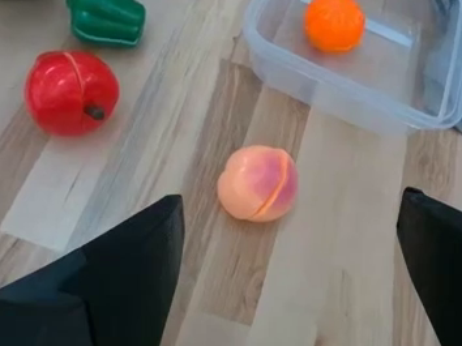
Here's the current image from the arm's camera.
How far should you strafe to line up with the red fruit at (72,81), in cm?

About 12.2cm to the left.

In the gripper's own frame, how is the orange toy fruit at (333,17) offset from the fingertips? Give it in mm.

It's 58mm to the right, 30mm up and 264mm forward.

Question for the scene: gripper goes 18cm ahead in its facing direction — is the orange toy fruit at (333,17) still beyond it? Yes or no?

Yes

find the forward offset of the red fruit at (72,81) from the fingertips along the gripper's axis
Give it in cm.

16.5cm ahead.

